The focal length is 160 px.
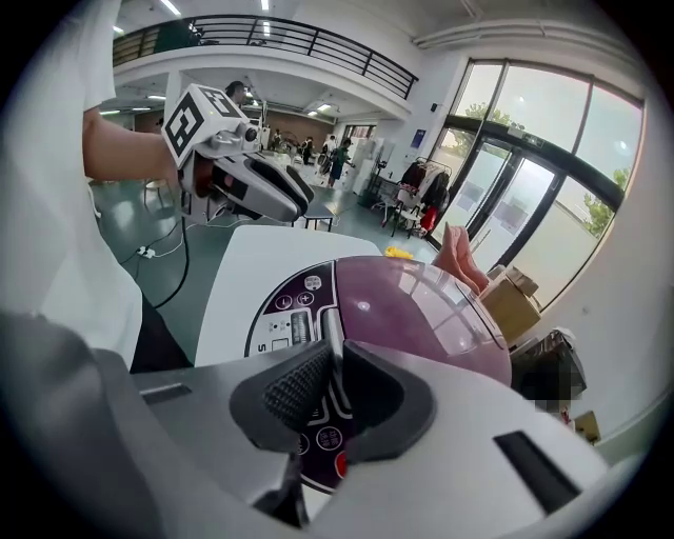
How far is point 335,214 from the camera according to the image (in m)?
2.986

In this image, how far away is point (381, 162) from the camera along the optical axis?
341.6 cm

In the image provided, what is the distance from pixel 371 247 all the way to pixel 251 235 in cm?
50.0

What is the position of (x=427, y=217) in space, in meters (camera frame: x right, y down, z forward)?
(1.755, -0.935, 2.849)

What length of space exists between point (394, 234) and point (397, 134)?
115.21 inches

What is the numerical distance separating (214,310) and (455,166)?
4046 millimetres

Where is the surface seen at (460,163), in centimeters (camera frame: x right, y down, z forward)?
(244.3, -201.6, 239.6)

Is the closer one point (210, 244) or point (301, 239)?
point (301, 239)

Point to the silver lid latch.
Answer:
(329, 332)

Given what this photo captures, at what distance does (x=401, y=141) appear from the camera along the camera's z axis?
3.327 m

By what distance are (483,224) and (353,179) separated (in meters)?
3.844

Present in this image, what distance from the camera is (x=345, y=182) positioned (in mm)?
4933

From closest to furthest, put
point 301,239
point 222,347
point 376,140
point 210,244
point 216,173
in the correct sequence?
point 216,173 → point 222,347 → point 301,239 → point 210,244 → point 376,140

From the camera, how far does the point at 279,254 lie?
49.9 cm

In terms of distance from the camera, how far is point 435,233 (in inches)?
124.50

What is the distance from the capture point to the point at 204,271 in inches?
49.88

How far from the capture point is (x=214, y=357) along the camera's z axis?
0.756 feet

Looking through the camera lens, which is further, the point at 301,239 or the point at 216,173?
the point at 301,239
